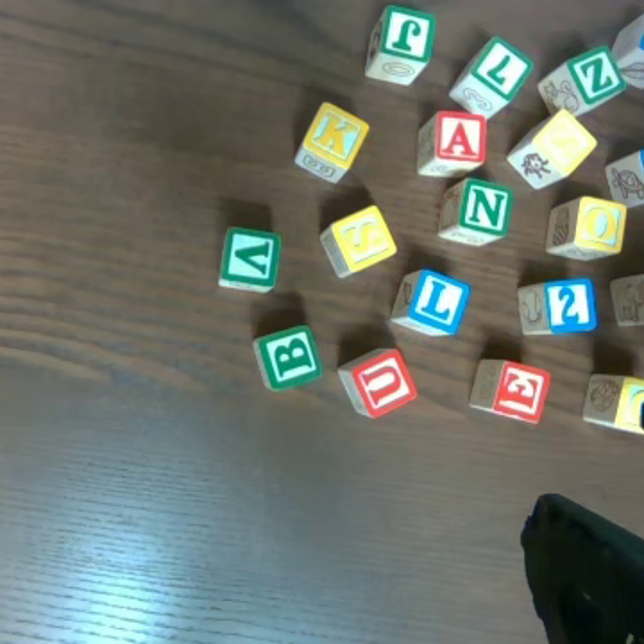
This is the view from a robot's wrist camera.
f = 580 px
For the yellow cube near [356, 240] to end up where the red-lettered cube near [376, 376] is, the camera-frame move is 1.0 cm right, 7.6 cm down and 0.3 cm back.
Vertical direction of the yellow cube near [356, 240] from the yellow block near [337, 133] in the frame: down
